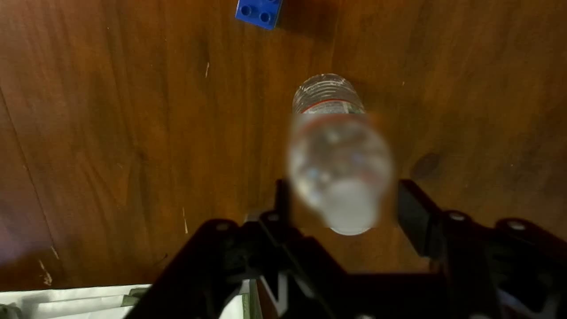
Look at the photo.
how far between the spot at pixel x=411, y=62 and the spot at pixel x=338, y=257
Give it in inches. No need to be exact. It comes to 10 in.
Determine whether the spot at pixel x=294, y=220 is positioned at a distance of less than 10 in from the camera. Nope
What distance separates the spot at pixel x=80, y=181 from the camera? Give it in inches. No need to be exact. Somewhere near 15 in.
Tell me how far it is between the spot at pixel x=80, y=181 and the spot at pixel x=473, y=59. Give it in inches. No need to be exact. It comes to 18 in.
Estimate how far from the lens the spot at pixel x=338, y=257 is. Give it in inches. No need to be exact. Its depth is about 18 in.
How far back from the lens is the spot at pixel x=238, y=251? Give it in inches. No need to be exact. I'd say 4 in.
